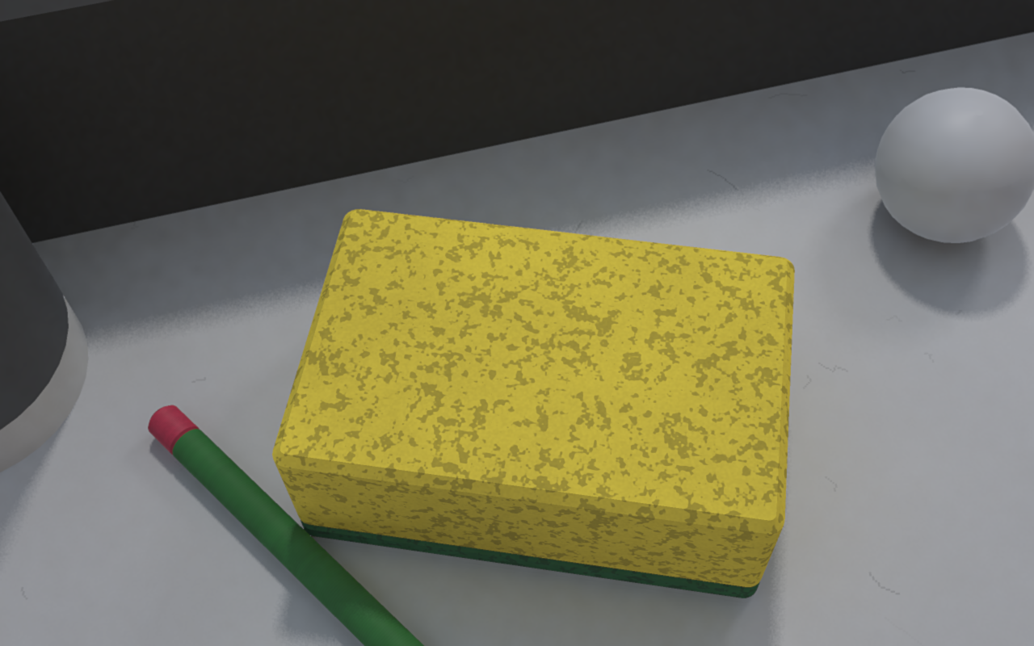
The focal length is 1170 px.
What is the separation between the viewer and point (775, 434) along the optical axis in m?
0.24

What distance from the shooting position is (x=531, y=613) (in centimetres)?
26.1

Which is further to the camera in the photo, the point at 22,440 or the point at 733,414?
the point at 22,440

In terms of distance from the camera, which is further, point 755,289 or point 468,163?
point 468,163

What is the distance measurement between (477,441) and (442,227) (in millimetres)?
57

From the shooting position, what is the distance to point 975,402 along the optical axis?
288 mm

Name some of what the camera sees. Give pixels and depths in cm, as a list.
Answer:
- ball (956,165): 28.5 cm

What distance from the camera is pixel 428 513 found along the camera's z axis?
0.819 feet

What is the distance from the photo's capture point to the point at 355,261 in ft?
0.88

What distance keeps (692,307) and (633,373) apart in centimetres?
2.2

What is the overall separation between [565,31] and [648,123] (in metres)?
0.05

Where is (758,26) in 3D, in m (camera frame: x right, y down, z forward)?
(0.067, -0.082, 0.325)

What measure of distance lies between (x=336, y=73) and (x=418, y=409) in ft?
0.33

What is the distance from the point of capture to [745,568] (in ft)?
0.81

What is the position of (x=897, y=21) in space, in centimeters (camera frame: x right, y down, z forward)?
(11.0, -8.7, 33.8)

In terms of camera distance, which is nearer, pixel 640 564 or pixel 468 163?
pixel 640 564

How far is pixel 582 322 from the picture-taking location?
257 mm

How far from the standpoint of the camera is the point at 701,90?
340 millimetres
